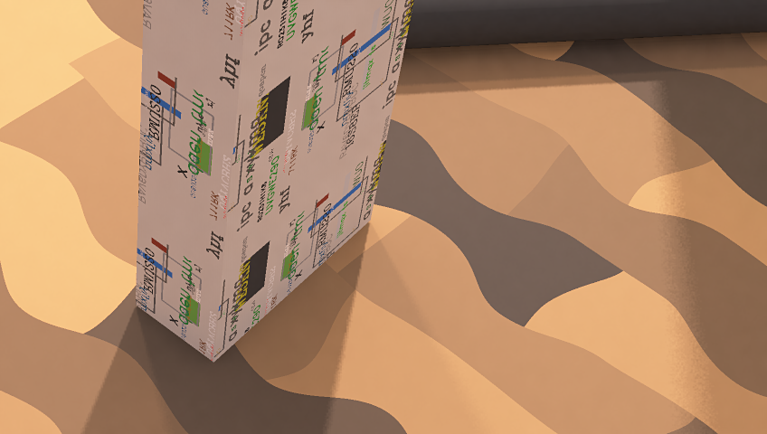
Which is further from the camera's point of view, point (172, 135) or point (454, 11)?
point (454, 11)

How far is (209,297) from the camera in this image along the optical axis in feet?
1.656

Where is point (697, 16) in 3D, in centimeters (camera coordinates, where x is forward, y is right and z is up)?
(65.4, 13.1, 8.4)

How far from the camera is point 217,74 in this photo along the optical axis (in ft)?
1.422

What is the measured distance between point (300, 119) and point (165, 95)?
44 mm

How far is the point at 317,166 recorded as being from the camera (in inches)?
19.99

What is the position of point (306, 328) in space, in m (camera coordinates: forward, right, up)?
(0.543, -0.027, -0.039)

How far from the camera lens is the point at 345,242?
571 mm

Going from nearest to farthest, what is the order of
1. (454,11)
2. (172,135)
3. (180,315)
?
(172,135) → (180,315) → (454,11)

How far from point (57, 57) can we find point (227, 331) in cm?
15.5

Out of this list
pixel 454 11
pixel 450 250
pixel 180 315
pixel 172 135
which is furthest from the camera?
pixel 454 11

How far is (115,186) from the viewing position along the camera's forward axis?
22.58 inches

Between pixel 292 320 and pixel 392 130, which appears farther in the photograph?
pixel 392 130

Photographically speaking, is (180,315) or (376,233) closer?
(180,315)

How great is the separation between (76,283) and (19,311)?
0.022m

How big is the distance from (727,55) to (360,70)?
9.20 inches

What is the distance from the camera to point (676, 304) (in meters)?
0.573

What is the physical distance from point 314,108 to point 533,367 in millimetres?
130

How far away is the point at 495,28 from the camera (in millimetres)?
634

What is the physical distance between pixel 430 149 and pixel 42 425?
0.190 m

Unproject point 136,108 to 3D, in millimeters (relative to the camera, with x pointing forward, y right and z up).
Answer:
(601, -95, 42)

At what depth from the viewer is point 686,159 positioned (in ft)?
2.045

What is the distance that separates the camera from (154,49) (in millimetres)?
445
